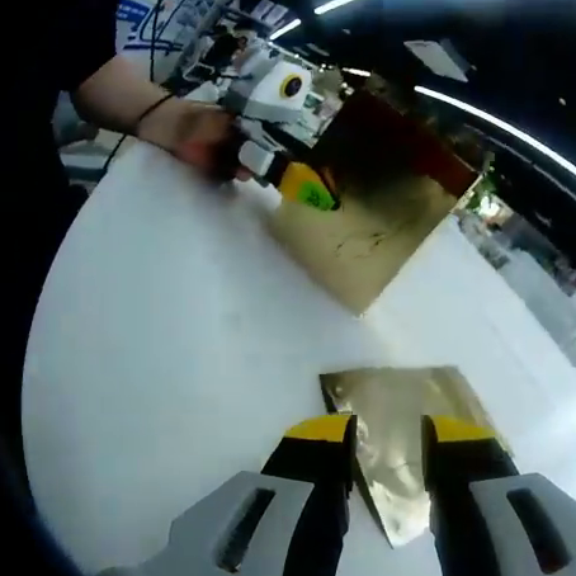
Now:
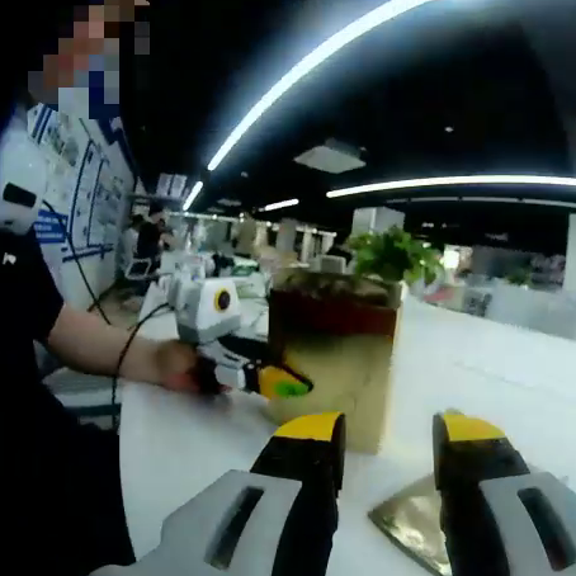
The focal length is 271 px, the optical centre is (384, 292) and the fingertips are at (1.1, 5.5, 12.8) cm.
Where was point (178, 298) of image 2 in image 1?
[245, 66]
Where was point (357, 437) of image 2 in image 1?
[347, 286]
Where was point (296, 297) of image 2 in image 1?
[383, 110]
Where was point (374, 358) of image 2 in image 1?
[424, 212]
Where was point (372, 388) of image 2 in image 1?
[397, 244]
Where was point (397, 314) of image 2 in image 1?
[475, 181]
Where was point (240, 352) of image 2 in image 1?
[280, 141]
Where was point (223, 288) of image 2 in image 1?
[298, 75]
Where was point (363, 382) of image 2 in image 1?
[395, 229]
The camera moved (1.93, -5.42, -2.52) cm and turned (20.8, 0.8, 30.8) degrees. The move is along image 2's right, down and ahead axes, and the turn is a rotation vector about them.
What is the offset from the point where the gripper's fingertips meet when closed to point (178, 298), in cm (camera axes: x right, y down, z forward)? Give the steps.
Match in image 1: (245, 66)
Lens distortion: too large to triangulate
Depth ≈ 22.9 cm
Right of the camera ≈ -22.3 cm
Down from the camera ≈ 0.7 cm
Offset = (right, down, depth) − fingertips = (-22.3, 0.7, 22.9) − (1.1, 5.5, 12.8) = (-23.4, -4.8, 10.1) cm
Is that point where the fingertips would close? no
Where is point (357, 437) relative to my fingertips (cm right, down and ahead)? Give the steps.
Match in image 1: (347, 286)
Lens distortion: too large to triangulate
Depth ≈ 23.6 cm
Right of the camera ≈ -2.7 cm
Down from the camera ≈ 14.2 cm
Offset = (right, down, depth) − fingertips = (-2.7, 14.2, 23.6) − (1.1, 5.5, 12.8) = (-3.8, 8.7, 10.8) cm
Is that point where the fingertips would close? no
